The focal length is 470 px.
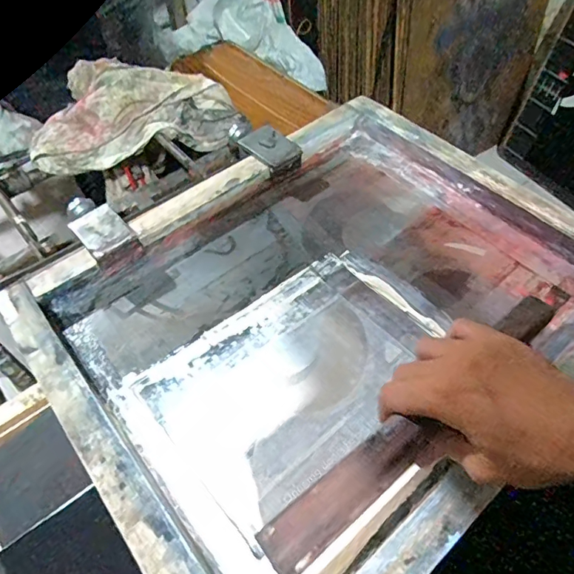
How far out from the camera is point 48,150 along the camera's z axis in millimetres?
666

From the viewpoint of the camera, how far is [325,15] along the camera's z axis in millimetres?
1359

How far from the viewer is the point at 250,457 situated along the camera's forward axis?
0.42 meters

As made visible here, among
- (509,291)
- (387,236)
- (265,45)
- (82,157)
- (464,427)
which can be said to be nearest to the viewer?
(464,427)

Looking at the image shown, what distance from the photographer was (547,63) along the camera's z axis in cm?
147.6

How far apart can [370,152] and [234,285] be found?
301 mm

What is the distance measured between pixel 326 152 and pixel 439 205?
178 millimetres

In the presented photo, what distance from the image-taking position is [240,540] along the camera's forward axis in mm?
384

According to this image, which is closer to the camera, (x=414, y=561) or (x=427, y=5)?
(x=414, y=561)

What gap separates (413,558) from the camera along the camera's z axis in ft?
1.13

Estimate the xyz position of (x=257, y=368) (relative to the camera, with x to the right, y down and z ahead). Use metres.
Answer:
(-0.031, 0.084, 0.478)

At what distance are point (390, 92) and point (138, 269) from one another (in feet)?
3.73

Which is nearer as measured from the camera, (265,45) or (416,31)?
(416,31)

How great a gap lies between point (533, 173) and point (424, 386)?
5.607 ft

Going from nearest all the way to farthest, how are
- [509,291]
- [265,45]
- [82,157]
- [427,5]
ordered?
[509,291]
[82,157]
[427,5]
[265,45]

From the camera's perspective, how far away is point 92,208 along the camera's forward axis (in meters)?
0.58

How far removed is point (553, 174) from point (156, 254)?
1.68m

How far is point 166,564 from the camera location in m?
0.35

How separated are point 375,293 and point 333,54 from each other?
1166 mm

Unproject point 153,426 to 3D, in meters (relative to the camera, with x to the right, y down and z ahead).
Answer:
(-0.127, 0.133, 0.445)

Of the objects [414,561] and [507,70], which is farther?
[507,70]

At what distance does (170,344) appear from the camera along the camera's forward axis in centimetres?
50.1

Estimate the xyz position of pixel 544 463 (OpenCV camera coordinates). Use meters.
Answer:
(0.146, 0.100, 0.264)
